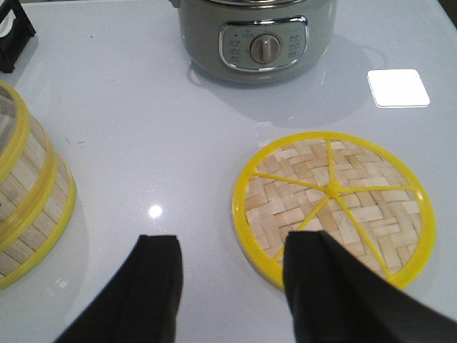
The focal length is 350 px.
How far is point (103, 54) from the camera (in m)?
0.63
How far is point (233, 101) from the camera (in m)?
0.54
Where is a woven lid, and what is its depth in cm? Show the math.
Location: (333, 203)
Endpoints: (232, 211), (433, 209)
Apparent size = √((433 − 232)² + (211 − 209)²) = 201 px
Real size ≈ 22.2 cm
Distance from the camera = focal length × real size ÷ apparent size = 350 × 22.2 ÷ 201 = 38.7 cm
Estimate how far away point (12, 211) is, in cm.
34.3
